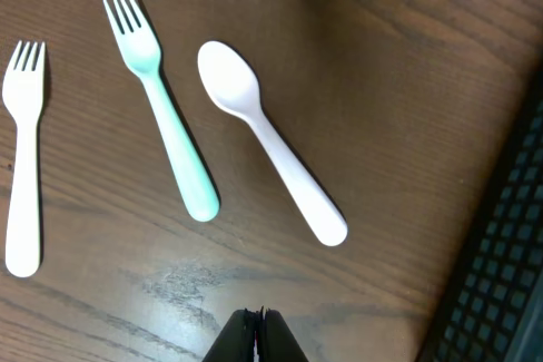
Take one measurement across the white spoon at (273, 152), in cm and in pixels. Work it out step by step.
Actual span: about 16.3 cm
Endpoints: (205, 43), (331, 245)
Span in pixels = sqrt((331 - 205)^2 + (245 - 43)^2) = 238 px
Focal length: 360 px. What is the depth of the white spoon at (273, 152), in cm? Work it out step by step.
Depth = focal length * actual span / span in pixels = 360 * 16.3 / 238 = 24.7 cm
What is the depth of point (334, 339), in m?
0.26
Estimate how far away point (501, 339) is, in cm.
18.9
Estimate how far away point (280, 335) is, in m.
0.08
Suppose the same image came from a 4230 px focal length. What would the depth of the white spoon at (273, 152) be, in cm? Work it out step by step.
Depth = focal length * actual span / span in pixels = 4230 * 16.3 / 238 = 289.7 cm
